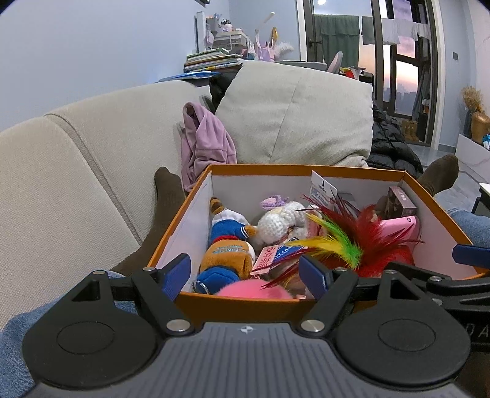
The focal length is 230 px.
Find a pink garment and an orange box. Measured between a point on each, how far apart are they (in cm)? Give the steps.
Pink garment: at (205, 141), depth ≈ 47.6 cm
Orange box: at (306, 168), depth ≈ 29.6 cm
Offset in the image plane ≈ 19.3 cm
Depth offset = 47.6 − 29.6 = 18.0 cm
Straight-line distance = √(offset in the image plane² + depth offset²) = √(19.3² + 18.0²) = 26.4 cm
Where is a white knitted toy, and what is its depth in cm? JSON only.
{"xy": [279, 223], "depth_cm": 26.3}
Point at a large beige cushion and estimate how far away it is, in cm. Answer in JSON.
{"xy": [294, 113], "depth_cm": 51.7}
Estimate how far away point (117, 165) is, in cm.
33.9
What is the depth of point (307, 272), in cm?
11.9
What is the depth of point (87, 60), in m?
0.430
